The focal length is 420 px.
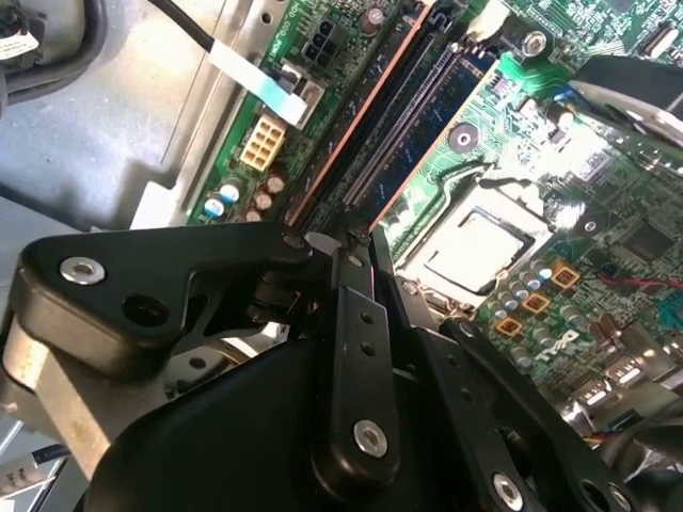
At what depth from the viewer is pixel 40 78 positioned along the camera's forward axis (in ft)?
0.52

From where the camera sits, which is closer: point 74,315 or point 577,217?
point 74,315

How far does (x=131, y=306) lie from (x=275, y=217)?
0.11m

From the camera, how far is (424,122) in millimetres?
153

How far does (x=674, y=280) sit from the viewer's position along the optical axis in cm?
20.7

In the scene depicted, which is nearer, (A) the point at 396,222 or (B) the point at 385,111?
(B) the point at 385,111

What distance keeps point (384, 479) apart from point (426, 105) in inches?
5.04

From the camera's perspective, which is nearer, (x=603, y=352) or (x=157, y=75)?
(x=157, y=75)

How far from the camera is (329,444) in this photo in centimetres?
6.0

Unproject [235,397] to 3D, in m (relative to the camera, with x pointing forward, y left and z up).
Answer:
(0.067, 0.017, -0.023)

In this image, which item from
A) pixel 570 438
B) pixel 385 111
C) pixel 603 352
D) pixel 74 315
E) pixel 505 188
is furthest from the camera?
pixel 603 352

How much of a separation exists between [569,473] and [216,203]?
147 mm

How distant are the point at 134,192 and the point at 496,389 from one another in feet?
0.58

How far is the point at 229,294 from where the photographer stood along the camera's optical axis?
0.320 feet

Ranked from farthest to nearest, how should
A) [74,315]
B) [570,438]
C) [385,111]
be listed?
[385,111] > [570,438] > [74,315]

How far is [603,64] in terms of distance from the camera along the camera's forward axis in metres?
0.12

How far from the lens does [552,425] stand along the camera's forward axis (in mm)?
91

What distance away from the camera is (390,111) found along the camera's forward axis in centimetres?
15.4

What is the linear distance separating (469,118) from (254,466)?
0.480 feet

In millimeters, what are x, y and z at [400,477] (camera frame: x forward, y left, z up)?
(65, -9, -35)

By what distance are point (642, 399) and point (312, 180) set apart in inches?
7.57

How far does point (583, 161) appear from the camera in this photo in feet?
0.56

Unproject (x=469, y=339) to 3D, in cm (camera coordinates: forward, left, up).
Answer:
(11.3, -3.4, -2.3)
